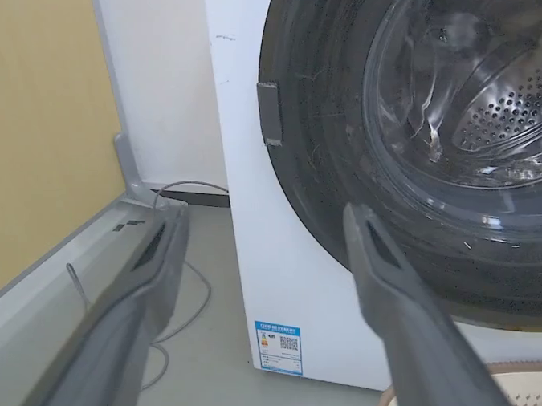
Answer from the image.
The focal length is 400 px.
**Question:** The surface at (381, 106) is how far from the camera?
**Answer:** approximately 40.0 centimeters

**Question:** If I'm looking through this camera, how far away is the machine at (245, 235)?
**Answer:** approximately 50.1 centimeters

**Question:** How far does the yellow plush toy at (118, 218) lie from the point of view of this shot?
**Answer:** I can't spot any yellow plush toy.

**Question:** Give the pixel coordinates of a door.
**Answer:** (317, 155)

